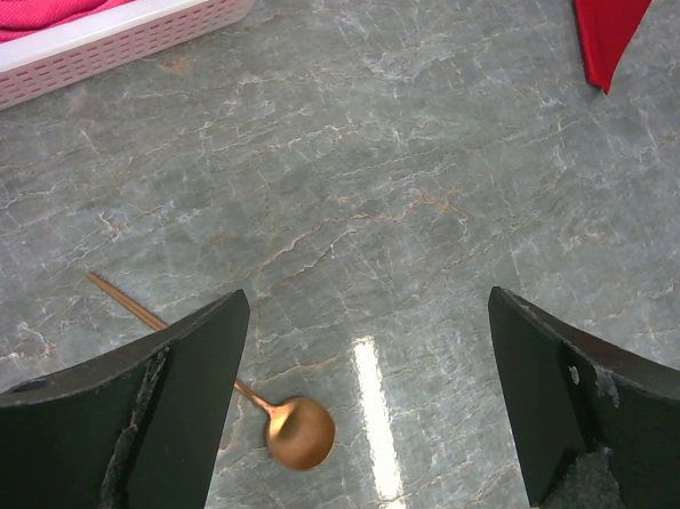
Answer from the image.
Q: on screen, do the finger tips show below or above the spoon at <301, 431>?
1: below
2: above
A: 2
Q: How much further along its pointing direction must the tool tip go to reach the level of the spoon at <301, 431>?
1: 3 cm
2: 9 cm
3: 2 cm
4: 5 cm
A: 3
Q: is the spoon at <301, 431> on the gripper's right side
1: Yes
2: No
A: 2
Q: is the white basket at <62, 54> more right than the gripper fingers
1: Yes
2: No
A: 2
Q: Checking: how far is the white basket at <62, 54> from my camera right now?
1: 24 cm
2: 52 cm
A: 1
